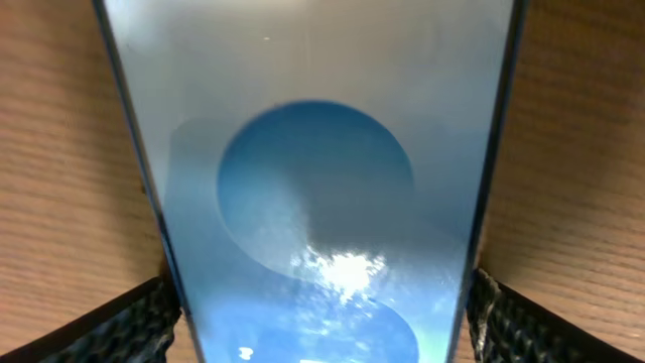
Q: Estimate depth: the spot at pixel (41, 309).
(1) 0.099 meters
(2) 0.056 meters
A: 1
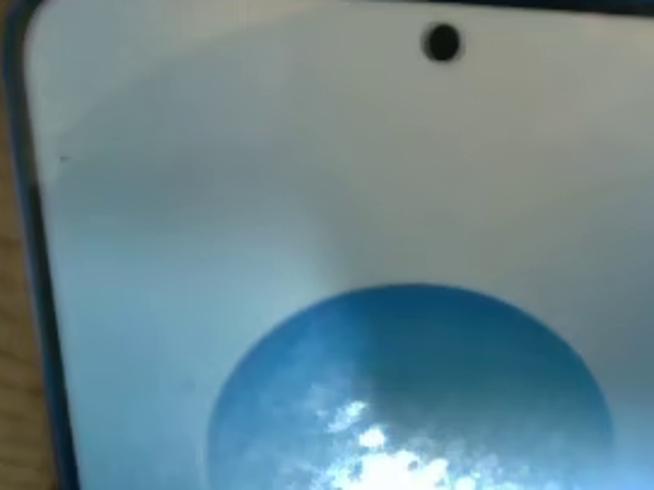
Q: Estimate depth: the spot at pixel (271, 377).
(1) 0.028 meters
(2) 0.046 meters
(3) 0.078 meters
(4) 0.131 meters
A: 3
